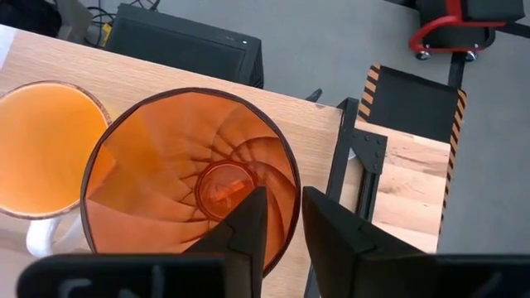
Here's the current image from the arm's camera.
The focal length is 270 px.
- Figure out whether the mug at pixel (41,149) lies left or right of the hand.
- left
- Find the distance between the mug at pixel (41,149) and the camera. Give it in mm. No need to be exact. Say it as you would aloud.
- one hundred sixty-nine millimetres
